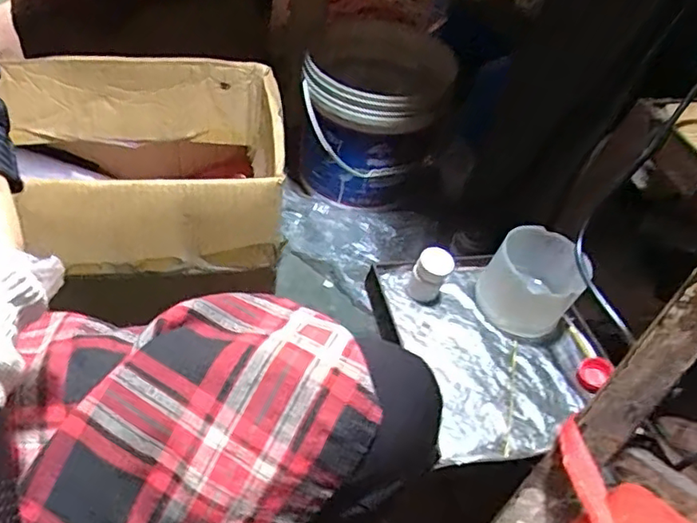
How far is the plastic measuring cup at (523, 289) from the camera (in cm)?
60.0
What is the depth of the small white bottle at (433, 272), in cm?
59.9
